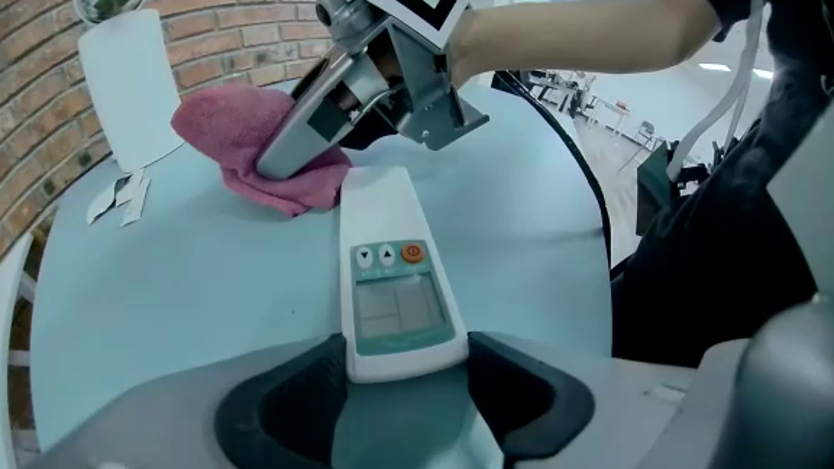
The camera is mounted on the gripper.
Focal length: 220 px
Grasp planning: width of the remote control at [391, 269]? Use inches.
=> Just about 2.1 in.
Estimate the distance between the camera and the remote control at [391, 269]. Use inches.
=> I'd estimate 4.3 in.
